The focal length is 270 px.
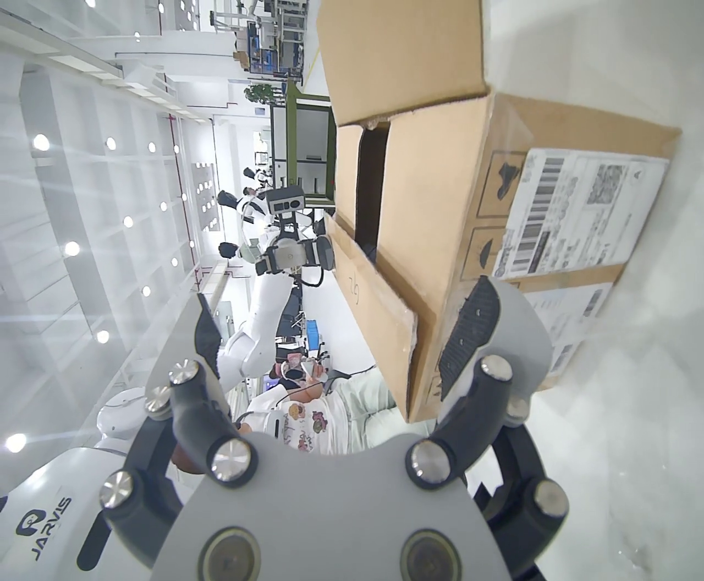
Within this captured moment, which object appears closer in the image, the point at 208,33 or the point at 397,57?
the point at 397,57

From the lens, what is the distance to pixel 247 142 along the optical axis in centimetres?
606.6

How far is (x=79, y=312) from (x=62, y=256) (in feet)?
3.369

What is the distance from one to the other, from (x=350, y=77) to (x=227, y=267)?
7540mm

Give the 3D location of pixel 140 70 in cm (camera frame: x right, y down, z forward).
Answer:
(-400.2, -410.9, 470.5)

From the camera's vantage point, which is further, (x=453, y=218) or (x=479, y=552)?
(x=453, y=218)

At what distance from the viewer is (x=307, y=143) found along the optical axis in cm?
180.2

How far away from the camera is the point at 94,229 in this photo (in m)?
4.555

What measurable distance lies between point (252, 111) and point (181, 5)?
7.639 feet

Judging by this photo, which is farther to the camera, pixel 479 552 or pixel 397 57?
pixel 397 57

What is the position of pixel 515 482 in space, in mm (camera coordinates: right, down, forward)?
(46, 55, 66)

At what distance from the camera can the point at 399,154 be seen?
0.635 feet

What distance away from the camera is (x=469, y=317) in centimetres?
9.5

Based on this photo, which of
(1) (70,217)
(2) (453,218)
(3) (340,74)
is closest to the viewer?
(2) (453,218)

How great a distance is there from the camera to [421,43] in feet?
0.428

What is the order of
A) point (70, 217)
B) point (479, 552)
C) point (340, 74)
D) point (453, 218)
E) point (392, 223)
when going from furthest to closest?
point (70, 217)
point (340, 74)
point (392, 223)
point (453, 218)
point (479, 552)

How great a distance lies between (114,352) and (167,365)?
22.047ft

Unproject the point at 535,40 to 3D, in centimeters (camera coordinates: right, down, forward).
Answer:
(18.3, -22.9, 22.4)

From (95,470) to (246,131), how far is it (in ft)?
23.149

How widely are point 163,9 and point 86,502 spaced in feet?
25.831

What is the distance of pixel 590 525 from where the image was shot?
0.210 meters

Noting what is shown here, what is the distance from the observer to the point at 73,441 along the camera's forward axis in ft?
11.535

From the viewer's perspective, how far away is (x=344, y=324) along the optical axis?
336.2 centimetres
